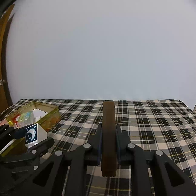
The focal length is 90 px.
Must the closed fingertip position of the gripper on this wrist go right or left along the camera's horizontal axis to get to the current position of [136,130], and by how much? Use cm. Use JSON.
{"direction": "right", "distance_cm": 8.9}

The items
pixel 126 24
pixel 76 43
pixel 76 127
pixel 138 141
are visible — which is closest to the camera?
pixel 138 141

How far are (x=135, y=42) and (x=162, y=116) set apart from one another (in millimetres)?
328

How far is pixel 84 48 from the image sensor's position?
0.395m

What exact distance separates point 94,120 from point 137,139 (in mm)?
151

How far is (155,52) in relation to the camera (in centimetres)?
33.0

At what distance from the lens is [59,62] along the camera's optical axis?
1.460 ft

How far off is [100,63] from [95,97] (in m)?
0.170

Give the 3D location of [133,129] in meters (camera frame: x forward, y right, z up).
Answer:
(0.235, 0.097, -0.089)

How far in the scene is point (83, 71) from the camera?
43.7 cm

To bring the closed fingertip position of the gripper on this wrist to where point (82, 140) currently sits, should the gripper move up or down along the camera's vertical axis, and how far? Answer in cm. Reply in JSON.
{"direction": "down", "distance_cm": 6.3}

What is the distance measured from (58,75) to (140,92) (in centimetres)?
44.4

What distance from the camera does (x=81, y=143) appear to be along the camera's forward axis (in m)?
0.206

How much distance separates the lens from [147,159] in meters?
0.056

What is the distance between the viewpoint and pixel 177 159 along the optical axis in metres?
0.111

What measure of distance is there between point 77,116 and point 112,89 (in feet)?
0.702

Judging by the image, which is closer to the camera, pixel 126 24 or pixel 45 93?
pixel 126 24

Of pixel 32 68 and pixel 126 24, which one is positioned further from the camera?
pixel 32 68

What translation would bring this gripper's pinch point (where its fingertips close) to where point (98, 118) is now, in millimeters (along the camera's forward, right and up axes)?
(180, -13, -26)

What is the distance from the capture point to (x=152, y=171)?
48 millimetres

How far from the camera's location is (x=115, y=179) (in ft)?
0.369

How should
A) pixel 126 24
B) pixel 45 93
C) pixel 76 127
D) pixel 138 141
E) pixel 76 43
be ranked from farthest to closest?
1. pixel 45 93
2. pixel 76 43
3. pixel 126 24
4. pixel 76 127
5. pixel 138 141

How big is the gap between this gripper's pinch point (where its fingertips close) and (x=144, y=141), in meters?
0.131

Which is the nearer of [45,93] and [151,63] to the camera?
[151,63]

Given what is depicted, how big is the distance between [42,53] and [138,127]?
61.0 centimetres

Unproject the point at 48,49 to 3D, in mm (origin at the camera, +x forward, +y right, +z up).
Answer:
(429, -291, 280)

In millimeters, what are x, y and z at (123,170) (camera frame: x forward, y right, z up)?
(127, 43, -132)
